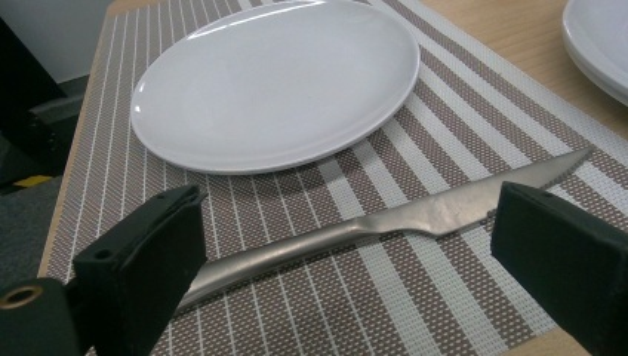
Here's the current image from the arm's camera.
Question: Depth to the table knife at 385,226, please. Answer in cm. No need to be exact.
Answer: 15

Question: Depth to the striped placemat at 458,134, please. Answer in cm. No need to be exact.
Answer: 18

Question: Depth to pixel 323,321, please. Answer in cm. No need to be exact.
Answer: 13

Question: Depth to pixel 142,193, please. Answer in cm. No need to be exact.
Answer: 19

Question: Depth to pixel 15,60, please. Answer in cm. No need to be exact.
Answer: 107

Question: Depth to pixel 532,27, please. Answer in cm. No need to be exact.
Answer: 24

